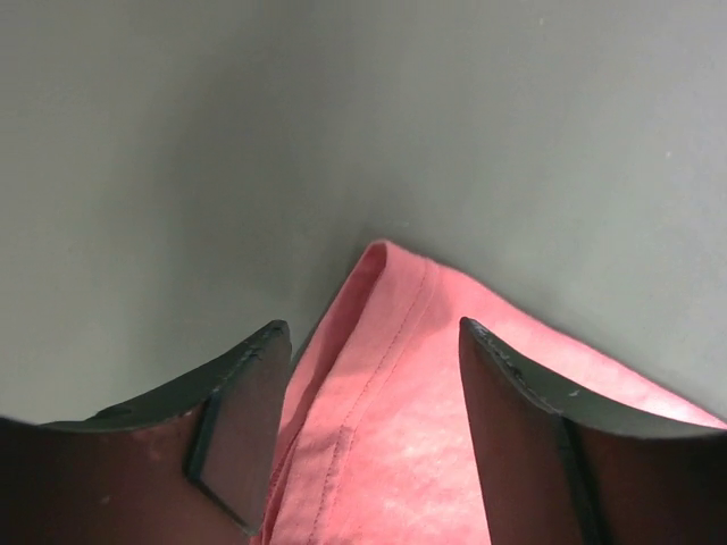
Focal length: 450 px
- The spot at pixel [291, 68] is how far from the camera in cm? Digits only.
= 14.8
- What is the distance between the camera and the spot at pixel [285, 525] in cm? Digits only.
= 16.1
- From where the camera sits, does the spot at pixel [575, 378] lie nearer than the spot at pixel [471, 386]?
= No.
